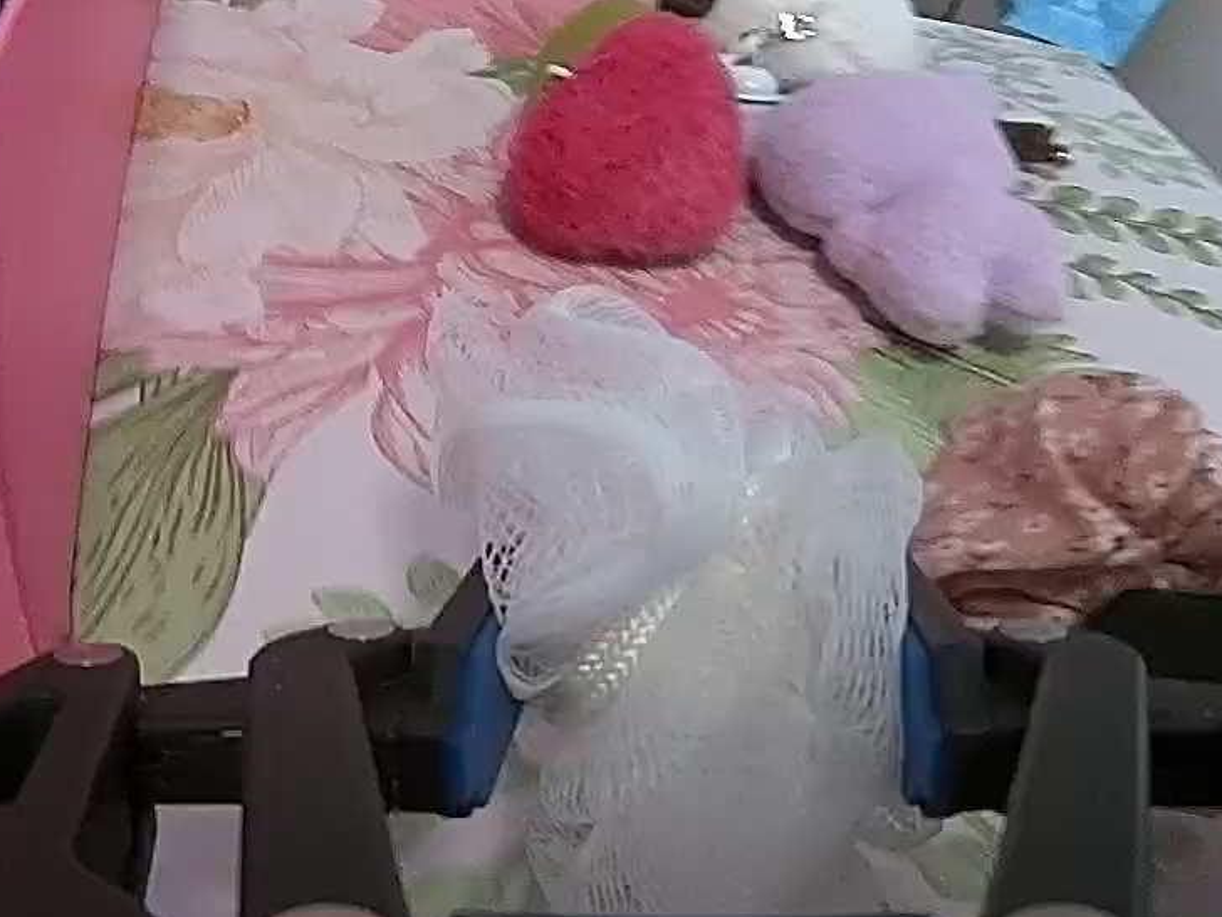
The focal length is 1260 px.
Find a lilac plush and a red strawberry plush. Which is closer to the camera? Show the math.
Lilac plush: at (890, 167), depth ≈ 32.7 cm
Red strawberry plush: at (630, 167), depth ≈ 29.4 cm
Compare the depths: 29.4 < 32.7
Closer to the camera: red strawberry plush
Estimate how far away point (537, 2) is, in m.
0.43
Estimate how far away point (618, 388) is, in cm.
14.4
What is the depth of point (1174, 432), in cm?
19.7
